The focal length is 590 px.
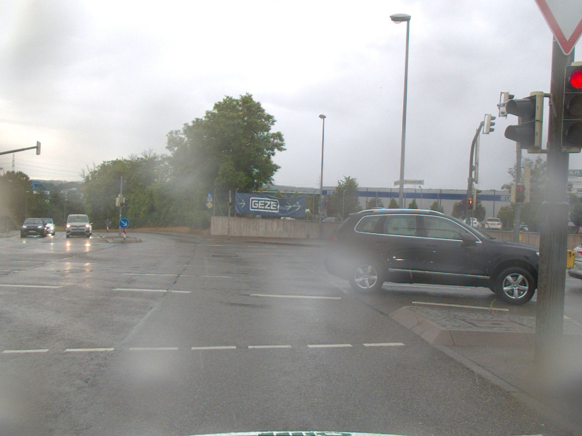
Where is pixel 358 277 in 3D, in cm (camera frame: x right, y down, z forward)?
(138, 117, 1217)

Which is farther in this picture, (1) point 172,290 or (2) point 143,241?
(2) point 143,241

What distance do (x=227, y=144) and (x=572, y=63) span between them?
47.1 m

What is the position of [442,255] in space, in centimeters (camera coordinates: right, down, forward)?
(305, 72, 1189)

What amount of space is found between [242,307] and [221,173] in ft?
127

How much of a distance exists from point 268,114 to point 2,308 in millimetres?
41706

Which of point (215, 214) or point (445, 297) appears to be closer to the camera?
point (445, 297)

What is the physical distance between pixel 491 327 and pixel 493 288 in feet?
13.5

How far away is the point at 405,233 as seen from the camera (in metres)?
12.2

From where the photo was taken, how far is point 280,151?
1993 inches

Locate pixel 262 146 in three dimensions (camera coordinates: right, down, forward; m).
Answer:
(-2.39, -5.55, 48.06)

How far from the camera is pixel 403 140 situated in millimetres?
20011

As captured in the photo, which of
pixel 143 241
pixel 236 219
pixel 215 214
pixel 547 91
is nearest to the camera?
pixel 547 91

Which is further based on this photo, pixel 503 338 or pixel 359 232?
pixel 359 232

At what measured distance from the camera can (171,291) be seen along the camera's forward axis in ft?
39.9

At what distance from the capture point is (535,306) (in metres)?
11.3

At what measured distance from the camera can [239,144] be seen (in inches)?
1846

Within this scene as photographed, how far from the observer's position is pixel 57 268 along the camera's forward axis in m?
17.3

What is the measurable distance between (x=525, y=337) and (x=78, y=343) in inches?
218

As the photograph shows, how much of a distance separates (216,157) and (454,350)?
47.5 m

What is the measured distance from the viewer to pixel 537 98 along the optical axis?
648 cm

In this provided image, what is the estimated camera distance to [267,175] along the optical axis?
49.6 m

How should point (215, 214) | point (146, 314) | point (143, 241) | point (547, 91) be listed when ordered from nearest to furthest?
point (547, 91) < point (146, 314) < point (143, 241) < point (215, 214)
